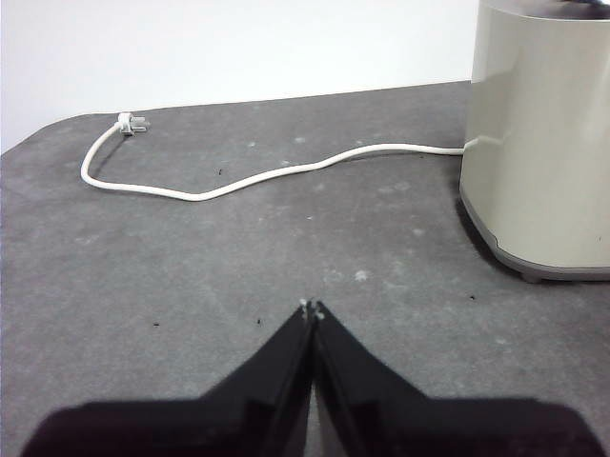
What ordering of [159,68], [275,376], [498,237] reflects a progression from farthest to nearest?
1. [159,68]
2. [498,237]
3. [275,376]

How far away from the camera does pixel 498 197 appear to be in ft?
0.97

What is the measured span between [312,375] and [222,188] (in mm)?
370

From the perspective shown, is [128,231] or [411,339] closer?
[411,339]

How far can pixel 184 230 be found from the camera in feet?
1.34

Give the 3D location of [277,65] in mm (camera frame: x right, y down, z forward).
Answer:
(-58, -275, 727)

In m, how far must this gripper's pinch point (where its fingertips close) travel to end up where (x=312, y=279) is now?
0.20

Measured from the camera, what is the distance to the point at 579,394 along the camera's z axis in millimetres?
228

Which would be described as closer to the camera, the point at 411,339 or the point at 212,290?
the point at 411,339

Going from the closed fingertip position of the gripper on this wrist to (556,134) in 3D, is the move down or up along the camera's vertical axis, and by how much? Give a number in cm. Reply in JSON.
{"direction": "up", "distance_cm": 7.9}

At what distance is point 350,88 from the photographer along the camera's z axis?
755 mm

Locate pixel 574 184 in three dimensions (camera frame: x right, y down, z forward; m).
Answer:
(0.150, -0.026, 0.249)

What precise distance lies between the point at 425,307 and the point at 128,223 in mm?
298

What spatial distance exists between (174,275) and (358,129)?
0.34 m

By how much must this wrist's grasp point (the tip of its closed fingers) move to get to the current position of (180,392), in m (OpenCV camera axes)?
(-0.077, 0.069, 0.122)

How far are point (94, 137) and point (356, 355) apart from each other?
2.230 feet

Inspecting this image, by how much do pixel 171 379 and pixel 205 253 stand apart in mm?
129

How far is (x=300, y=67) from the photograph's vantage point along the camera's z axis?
0.73 metres

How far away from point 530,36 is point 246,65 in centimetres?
56.7

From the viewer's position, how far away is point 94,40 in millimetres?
692

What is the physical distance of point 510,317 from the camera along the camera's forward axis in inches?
10.96

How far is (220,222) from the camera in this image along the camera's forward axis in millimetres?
415

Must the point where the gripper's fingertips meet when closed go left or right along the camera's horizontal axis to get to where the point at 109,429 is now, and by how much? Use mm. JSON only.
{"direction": "left", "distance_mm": 25}

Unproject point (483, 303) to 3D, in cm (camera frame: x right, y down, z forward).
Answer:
(11.5, 5.0, 29.1)

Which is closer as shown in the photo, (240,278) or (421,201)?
(240,278)

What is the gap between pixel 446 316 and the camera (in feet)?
0.93

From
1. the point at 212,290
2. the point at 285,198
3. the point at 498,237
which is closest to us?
the point at 498,237
